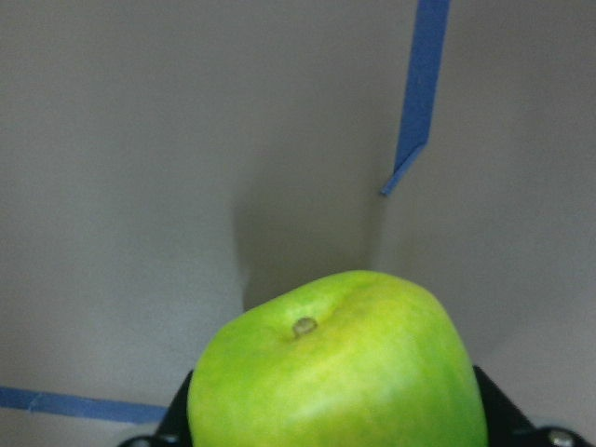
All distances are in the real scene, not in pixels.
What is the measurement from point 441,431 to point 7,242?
0.539 ft

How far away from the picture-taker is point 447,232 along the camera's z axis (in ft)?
0.496

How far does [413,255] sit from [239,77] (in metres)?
0.086

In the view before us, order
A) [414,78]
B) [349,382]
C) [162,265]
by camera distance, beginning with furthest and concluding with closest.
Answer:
[162,265]
[414,78]
[349,382]

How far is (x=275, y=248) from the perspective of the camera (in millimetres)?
157

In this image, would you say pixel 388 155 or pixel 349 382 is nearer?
pixel 349 382

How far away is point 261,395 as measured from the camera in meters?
0.109

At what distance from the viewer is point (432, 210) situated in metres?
0.150

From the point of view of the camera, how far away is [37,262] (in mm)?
166

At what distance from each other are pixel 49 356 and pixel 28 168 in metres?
0.076

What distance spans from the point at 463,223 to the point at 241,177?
3.11 inches

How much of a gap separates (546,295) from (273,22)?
0.133 meters

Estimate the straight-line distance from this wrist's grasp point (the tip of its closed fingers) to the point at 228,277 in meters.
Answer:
0.054

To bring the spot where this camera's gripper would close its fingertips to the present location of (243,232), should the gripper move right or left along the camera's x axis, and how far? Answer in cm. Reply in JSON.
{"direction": "left", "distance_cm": 3.2}

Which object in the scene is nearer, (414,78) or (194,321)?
(414,78)

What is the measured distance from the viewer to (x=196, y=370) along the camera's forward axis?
13.0cm

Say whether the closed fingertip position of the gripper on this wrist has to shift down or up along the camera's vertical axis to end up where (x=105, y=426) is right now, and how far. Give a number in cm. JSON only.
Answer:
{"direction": "down", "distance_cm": 2.7}

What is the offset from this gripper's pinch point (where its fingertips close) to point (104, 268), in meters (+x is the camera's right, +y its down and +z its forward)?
(-0.086, -0.040, 0.004)

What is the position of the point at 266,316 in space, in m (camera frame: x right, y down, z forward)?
(-0.010, 0.029, 0.137)

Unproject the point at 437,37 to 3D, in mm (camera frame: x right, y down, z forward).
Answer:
(44, -59, 138)

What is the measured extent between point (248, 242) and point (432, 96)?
0.081 m

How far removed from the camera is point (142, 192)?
6.17 inches

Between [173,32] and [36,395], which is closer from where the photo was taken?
[173,32]

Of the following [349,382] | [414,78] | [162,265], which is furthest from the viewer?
[162,265]

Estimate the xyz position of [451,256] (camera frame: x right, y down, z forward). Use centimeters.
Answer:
(5.3, 1.2, 15.3)

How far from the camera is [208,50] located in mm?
145

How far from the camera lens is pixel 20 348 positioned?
175 mm
